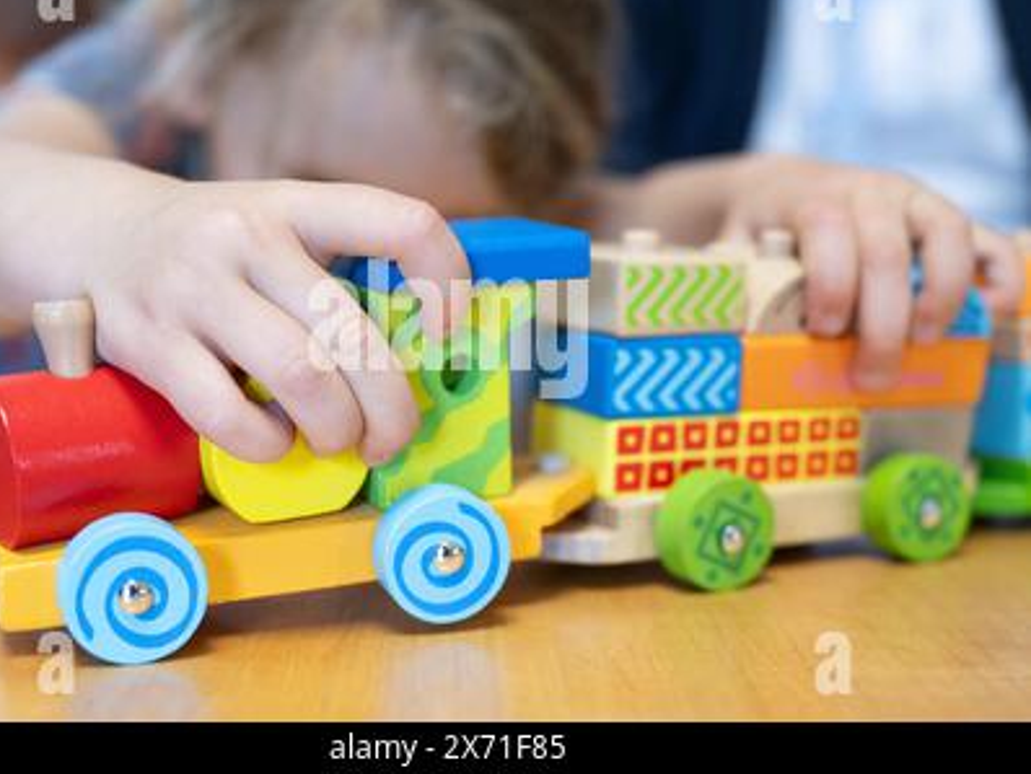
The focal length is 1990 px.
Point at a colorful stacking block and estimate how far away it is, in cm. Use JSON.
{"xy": [703, 446], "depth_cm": 47.3}
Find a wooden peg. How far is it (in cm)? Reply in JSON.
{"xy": [66, 337], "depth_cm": 42.4}
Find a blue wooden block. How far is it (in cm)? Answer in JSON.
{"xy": [501, 254], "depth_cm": 42.7}
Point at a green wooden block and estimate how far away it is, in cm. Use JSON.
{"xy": [454, 394], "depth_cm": 44.2}
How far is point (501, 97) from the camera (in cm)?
59.7
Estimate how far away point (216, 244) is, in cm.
41.2
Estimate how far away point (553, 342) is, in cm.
47.9
